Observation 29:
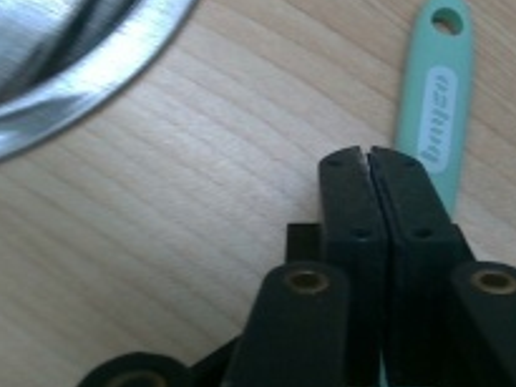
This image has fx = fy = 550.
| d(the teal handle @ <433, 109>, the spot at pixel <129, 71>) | 67 mm |
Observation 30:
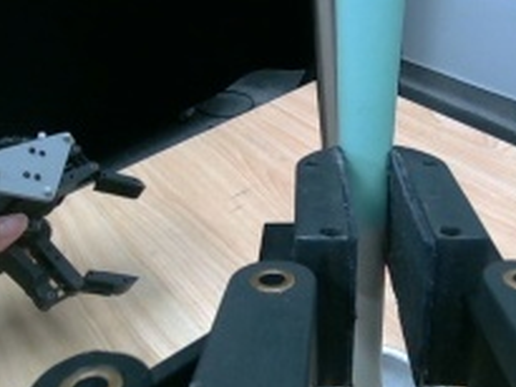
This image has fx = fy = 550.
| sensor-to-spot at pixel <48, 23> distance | 1137 mm |
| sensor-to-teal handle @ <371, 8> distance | 80 mm |
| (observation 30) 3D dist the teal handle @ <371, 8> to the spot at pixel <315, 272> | 40 mm |
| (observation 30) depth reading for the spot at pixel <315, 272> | 77 mm |
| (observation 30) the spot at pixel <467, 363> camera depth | 78 mm |
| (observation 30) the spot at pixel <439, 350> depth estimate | 78 mm |
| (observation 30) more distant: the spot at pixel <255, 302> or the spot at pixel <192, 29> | the spot at pixel <192, 29> |
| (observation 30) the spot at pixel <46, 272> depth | 424 mm |
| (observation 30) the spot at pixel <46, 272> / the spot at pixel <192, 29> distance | 1055 mm |
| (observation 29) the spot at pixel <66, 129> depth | 119 mm |
